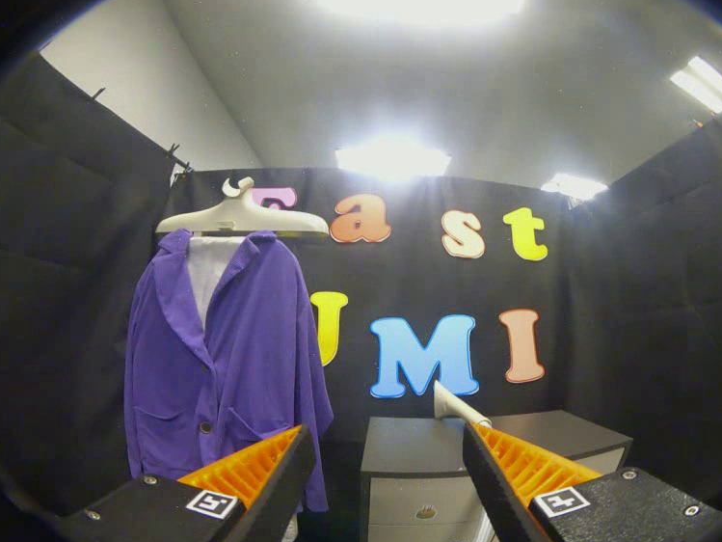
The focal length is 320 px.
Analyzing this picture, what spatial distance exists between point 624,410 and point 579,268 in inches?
27.06

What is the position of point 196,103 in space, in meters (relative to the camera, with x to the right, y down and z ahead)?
(-1.372, -1.585, 1.975)

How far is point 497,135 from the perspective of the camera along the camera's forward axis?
2.688m

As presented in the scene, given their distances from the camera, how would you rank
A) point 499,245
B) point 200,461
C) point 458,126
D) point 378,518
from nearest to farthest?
1. point 378,518
2. point 200,461
3. point 499,245
4. point 458,126

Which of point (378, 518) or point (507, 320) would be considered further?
point (507, 320)

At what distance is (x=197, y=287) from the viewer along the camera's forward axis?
0.514 metres

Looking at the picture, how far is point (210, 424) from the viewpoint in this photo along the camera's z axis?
402 millimetres

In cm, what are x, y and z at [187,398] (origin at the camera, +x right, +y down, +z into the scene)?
(-29.5, 23.3, 42.8)

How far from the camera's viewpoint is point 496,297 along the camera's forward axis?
3.530ft

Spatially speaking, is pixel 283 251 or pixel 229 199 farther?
pixel 229 199

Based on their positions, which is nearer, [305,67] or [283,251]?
[283,251]

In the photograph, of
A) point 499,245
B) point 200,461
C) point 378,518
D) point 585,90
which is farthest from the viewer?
point 585,90

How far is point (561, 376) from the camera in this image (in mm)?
954

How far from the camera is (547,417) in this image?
0.596 metres

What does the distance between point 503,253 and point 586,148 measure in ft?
8.588

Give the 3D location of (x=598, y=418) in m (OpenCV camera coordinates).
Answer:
(0.834, 0.586, 0.766)

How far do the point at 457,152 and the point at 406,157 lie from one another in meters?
0.570

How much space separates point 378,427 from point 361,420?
12.63 inches

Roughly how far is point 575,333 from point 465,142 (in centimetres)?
263.7

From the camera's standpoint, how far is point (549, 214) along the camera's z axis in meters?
1.254

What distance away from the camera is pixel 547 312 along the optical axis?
105.7cm

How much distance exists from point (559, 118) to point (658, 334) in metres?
2.599

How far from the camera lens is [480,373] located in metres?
0.959
